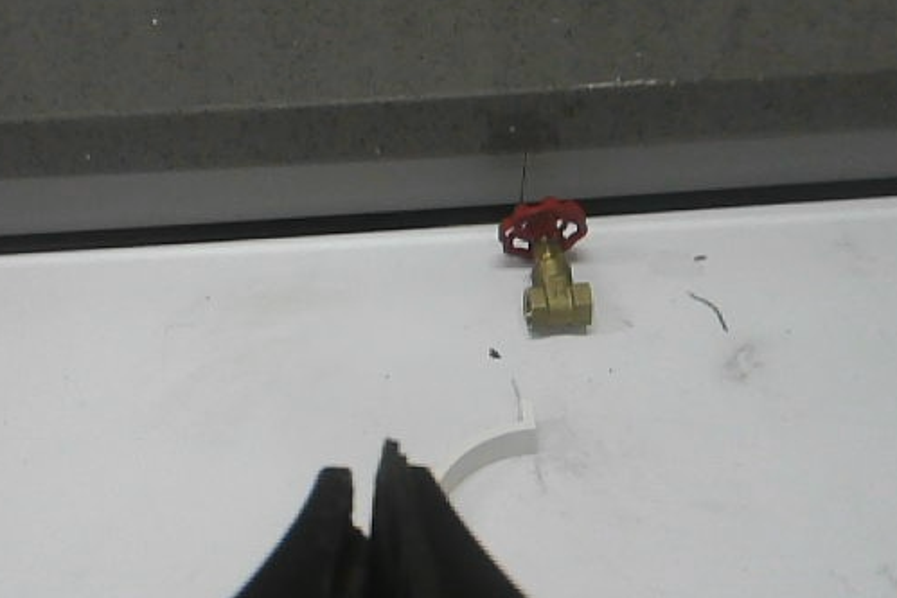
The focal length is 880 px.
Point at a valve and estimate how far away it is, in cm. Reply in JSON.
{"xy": [534, 232], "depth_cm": 50.6}
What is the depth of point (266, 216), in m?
0.56
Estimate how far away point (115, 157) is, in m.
0.52
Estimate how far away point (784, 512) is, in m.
0.40
